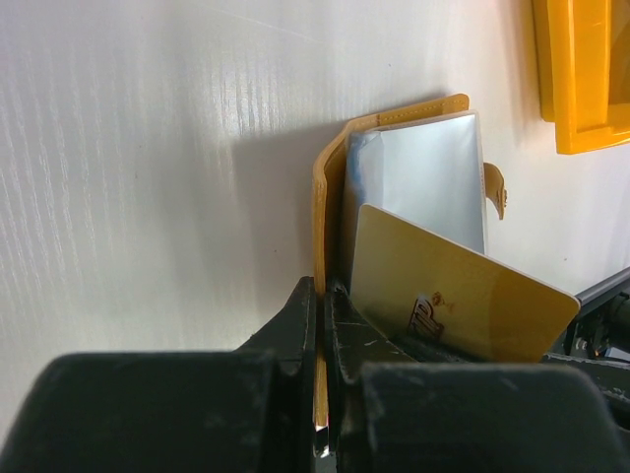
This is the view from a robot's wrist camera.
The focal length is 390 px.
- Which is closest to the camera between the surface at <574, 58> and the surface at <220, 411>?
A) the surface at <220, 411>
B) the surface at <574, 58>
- A)
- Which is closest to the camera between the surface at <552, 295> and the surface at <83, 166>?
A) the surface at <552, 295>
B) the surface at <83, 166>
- A)
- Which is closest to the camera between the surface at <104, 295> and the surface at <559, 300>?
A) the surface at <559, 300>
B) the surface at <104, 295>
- A)
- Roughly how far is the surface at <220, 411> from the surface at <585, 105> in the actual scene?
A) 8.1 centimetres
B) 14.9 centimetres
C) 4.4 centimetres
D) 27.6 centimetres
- D)
